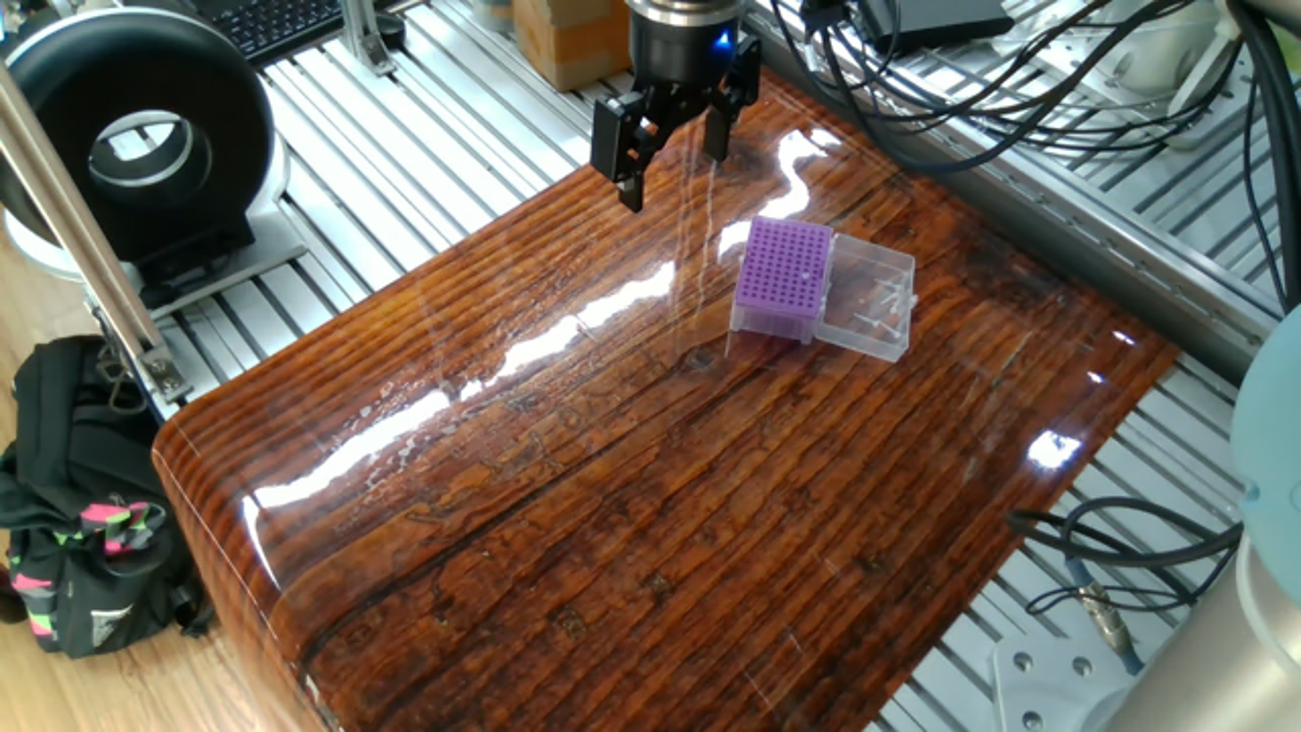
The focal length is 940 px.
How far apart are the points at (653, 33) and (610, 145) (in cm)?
8.1
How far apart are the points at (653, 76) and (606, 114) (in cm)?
4.1
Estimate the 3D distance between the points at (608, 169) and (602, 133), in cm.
2.7
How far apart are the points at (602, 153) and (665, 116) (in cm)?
5.2
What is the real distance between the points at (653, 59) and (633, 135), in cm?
6.7
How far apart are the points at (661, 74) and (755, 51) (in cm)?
9.8
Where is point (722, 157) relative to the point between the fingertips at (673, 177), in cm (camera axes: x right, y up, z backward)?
3.9, 1.8, -0.9
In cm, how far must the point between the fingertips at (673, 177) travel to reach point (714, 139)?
4.6
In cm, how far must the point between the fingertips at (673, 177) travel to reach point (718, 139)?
4.7
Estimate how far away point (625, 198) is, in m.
0.706
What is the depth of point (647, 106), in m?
0.650
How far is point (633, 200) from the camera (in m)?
0.712
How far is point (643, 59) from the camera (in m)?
0.631
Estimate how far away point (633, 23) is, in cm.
62.2
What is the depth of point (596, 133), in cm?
65.9
